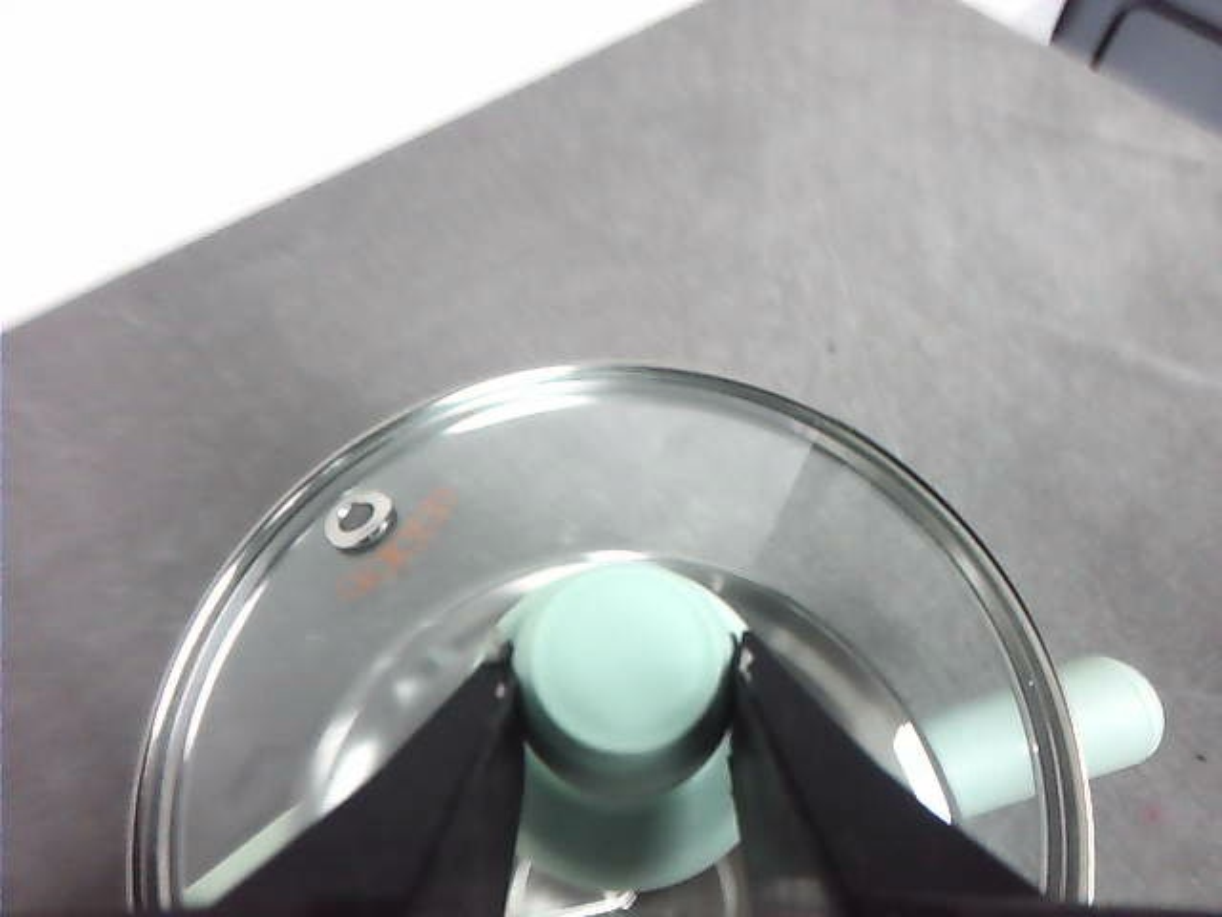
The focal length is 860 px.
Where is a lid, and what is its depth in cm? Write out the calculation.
Location: (319, 688)
Edges: (184, 639), (1037, 639)
Size in pixels = 1037 − 184 = 853 px
Real size ≈ 15.4 cm
Distance = focal length × real size ÷ size in pixels = 860 × 15.4 ÷ 853 = 15.5 cm
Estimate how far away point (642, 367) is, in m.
0.189
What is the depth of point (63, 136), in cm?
39.8
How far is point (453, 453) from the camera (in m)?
0.178
